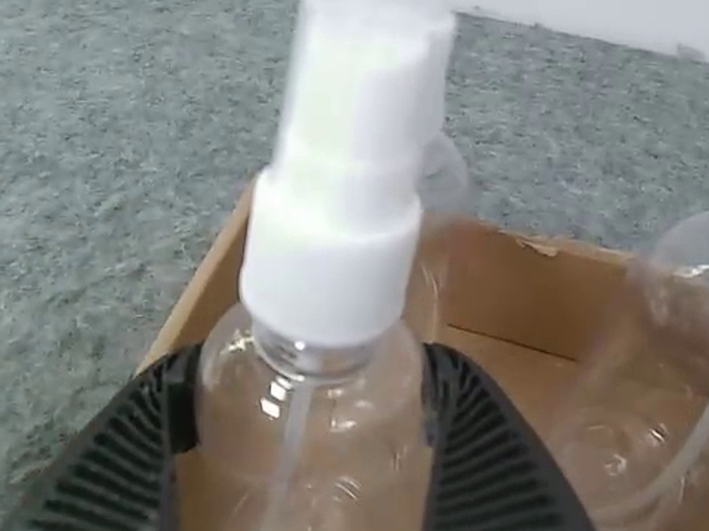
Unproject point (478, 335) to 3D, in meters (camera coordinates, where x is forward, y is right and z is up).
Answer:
(0.258, 0.047, -0.026)

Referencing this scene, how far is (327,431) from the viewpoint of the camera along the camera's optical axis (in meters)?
0.116

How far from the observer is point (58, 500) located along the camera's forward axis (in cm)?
8.4

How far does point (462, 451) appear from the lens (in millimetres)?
97

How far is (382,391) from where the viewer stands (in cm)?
11.7

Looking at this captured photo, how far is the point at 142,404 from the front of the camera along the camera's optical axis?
0.340ft

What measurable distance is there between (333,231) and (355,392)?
37mm

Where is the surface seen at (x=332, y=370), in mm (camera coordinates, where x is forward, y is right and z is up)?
(108, -4, -17)

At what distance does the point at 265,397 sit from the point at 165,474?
2.4 centimetres

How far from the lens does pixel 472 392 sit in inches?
4.32

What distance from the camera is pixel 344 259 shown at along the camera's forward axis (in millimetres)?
90

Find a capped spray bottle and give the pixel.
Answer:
[329, 271]

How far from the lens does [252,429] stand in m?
0.115

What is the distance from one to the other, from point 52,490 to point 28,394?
0.442 ft
